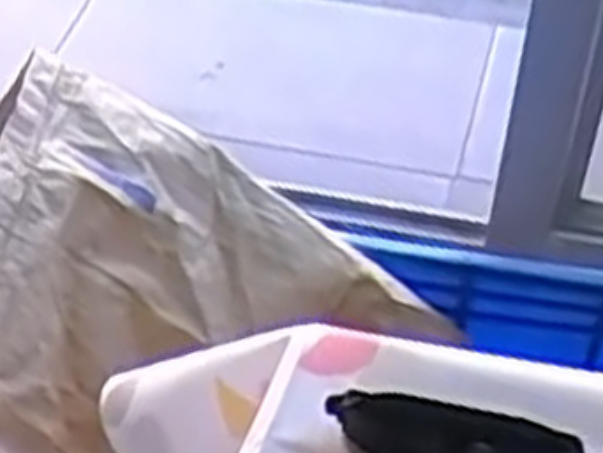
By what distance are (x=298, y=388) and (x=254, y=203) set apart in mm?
405

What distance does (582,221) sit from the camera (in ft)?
4.267

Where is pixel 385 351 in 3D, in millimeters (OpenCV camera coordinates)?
(29, 44, 480)

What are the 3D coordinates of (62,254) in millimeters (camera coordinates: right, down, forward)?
(-134, 15, 755)

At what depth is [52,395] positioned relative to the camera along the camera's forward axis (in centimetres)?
74.1

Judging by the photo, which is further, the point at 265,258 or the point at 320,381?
the point at 265,258

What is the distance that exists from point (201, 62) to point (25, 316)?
2.952ft

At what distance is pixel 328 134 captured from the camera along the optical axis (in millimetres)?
1461

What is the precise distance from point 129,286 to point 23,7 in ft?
3.238

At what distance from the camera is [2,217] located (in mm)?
730

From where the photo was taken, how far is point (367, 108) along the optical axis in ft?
4.766

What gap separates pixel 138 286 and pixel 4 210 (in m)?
0.100

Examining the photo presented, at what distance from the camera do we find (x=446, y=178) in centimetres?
142.6

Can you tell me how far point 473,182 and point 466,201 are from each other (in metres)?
0.021

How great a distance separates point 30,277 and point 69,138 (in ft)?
0.357

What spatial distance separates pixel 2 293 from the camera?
715 millimetres

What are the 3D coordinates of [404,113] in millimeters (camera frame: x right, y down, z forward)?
(105, -115, 1433)

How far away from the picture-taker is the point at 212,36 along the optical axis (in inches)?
62.86

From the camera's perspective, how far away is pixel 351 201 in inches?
54.73
